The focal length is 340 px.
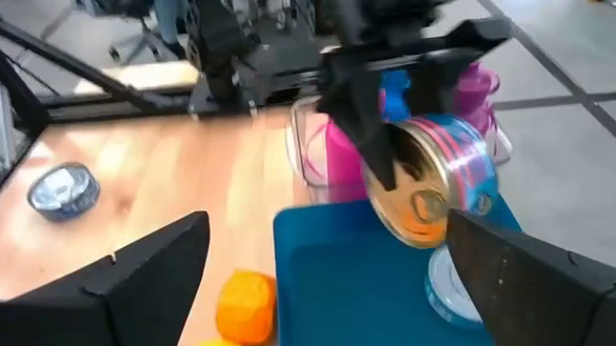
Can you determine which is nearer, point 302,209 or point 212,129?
point 302,209

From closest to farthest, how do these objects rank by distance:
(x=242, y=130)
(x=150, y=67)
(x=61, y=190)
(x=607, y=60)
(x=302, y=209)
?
(x=302, y=209)
(x=61, y=190)
(x=242, y=130)
(x=150, y=67)
(x=607, y=60)

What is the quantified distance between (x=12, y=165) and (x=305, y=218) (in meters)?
0.527

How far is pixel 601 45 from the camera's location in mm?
2191

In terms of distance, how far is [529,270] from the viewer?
0.249 ft

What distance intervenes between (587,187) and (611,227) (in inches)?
7.94

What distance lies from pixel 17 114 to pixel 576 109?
2299 mm

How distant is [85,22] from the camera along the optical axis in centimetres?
277.2

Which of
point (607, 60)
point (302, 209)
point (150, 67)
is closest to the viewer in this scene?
point (302, 209)

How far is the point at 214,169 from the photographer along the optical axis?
0.526 metres

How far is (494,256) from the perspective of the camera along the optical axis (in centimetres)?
8.7

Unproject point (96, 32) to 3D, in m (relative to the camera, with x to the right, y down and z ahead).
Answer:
(-1.680, -1.119, 2.633)

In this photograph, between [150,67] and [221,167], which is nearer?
[221,167]

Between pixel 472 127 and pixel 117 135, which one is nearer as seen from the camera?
pixel 472 127

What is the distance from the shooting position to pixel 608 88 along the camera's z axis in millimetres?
1918

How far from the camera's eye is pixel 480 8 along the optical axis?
8.664ft

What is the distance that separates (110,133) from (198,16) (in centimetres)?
27.9

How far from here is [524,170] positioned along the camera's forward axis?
5.154ft

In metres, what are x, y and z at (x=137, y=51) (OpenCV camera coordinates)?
(-1.167, -0.835, 2.284)

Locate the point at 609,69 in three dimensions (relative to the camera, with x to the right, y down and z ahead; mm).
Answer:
(1763, -604, 2024)

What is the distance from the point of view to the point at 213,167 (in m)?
0.530

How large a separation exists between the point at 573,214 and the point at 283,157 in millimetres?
1426

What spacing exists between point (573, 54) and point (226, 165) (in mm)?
2536
